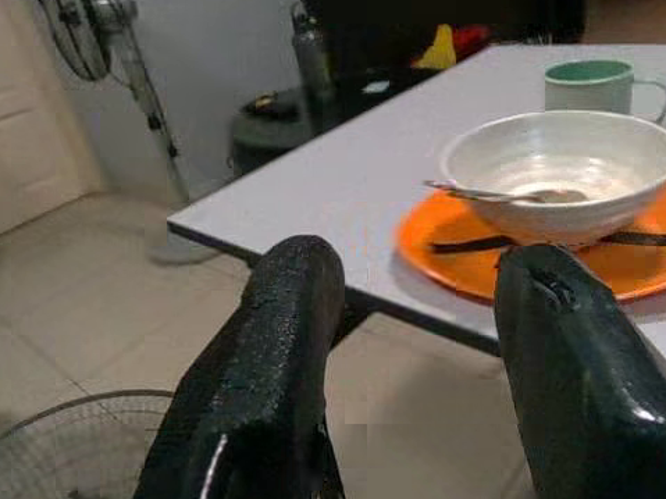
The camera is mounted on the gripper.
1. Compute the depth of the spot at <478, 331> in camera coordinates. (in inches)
roughly 13.9 inches
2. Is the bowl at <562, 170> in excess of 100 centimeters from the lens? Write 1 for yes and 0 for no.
0
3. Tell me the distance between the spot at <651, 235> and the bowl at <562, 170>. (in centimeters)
roughly 8.8 centimeters
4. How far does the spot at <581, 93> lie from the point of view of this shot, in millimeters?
roughly 484 millimeters
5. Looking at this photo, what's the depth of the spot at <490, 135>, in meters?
roughly 0.452 meters
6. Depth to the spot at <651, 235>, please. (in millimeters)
roughly 387 millimeters
